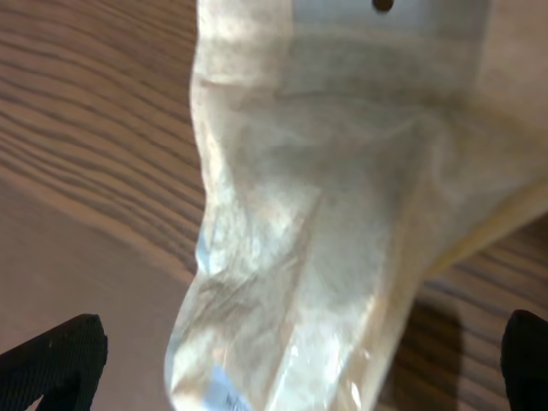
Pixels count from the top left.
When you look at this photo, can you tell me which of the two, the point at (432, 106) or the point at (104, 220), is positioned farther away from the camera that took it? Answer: The point at (104, 220)
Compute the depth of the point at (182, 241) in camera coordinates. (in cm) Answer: Around 18.7 cm
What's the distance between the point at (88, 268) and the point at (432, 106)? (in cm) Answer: Around 19.0 cm
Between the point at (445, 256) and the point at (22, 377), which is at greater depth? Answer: The point at (445, 256)
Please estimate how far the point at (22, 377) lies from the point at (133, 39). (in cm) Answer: Around 16.4 cm
